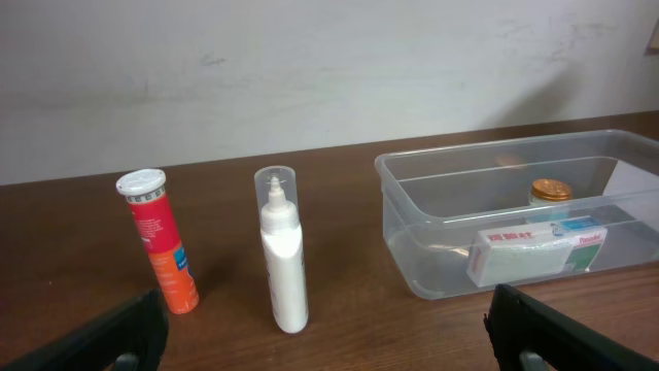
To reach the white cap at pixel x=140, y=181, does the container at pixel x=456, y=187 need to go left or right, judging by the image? Left
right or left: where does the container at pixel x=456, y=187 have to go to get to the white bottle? Left
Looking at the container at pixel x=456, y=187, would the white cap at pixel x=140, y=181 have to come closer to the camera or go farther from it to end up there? Farther
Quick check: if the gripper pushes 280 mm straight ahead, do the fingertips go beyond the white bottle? Yep
